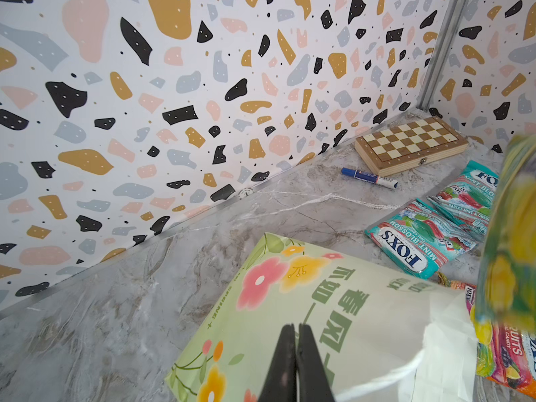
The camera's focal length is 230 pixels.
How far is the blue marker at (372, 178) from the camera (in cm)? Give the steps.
Real size ≈ 12.8 cm
Endpoints: (342, 170), (396, 185)
Size in the image = √((396 - 342)² + (185 - 170)²) = 56 px
Distance from the camera = focal length × real size / size in the image = 230 × 12.8 / 56 = 52.6 cm
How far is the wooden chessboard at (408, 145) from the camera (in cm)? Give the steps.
Real size ≈ 25.1 cm
Endpoints: (363, 159), (456, 131)
Size in the image = √((456 - 363)² + (159 - 131)²) = 97 px
Distance from the camera = focal length × real size / size in the image = 230 × 25.1 / 97 = 59.5 cm
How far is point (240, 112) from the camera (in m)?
0.445
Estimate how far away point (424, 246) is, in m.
0.391
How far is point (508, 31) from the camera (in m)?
0.499
